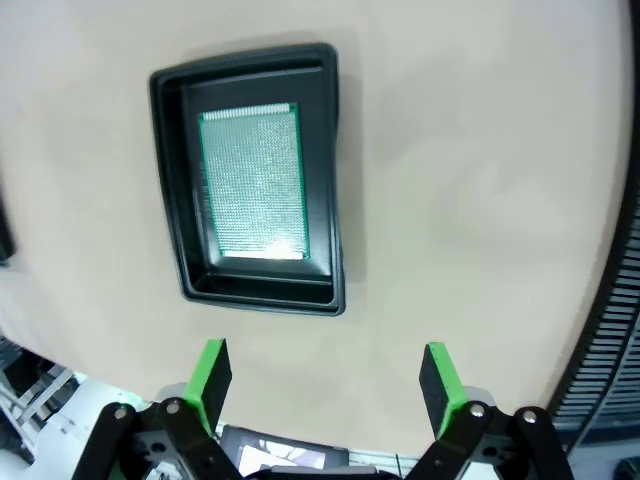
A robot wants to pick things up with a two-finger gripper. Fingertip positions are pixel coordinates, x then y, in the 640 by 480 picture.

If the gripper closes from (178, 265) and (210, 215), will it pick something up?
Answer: Yes

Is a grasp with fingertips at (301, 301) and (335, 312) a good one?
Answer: No

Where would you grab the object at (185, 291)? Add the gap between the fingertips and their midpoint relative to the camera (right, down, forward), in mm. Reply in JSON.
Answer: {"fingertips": [[321, 207], [360, 217]], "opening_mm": 29, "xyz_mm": [15, -27, 256]}

